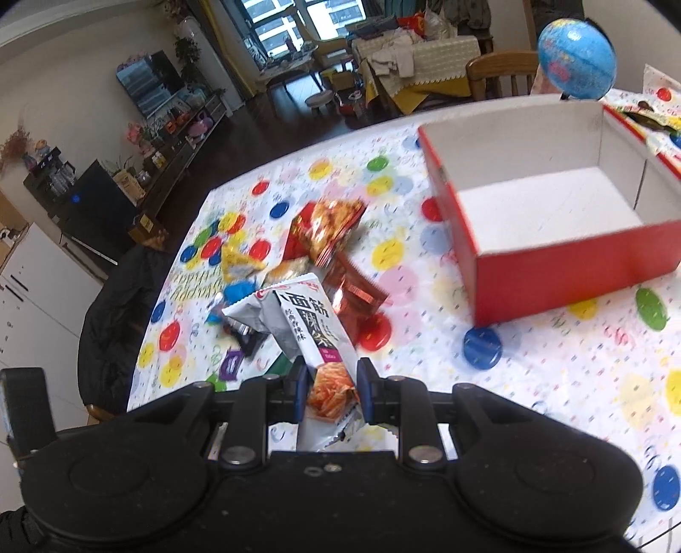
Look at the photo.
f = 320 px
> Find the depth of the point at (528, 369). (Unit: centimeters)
About 23.4 centimeters.
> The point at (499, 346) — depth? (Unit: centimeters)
25.7 centimeters, roughly.
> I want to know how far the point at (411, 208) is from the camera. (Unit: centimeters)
Close to 40.0 centimeters.
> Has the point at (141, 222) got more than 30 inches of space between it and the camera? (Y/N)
Y
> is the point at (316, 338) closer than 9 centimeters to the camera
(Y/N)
N
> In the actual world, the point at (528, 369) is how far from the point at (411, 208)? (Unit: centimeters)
Just about 25.2 centimeters.
